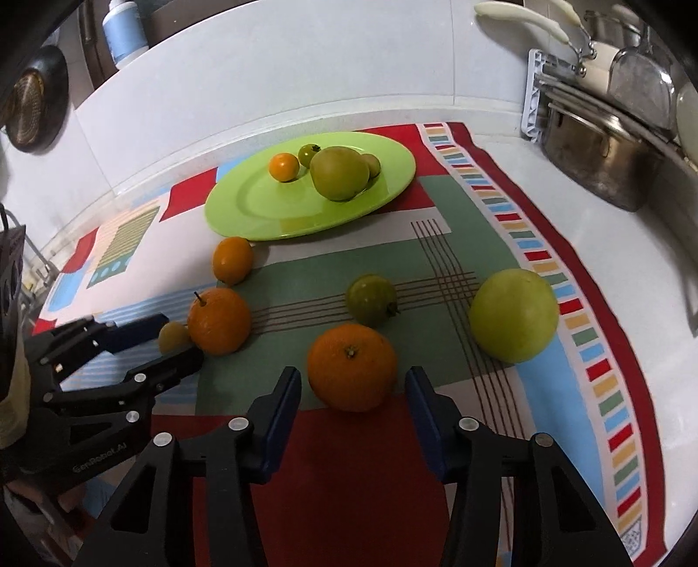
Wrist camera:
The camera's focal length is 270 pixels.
the depth at the yellow-green fruit located at column 338, row 168? In millimeters, please.
195 millimeters, roughly.
Is the green tomato located at column 371, row 296's width under 10 millimeters?
no
How distant is the green tomato located at column 371, row 296 from the yellow-green fruit located at column 338, row 168? In millimeters, please.
Somewhere around 118 millimeters.
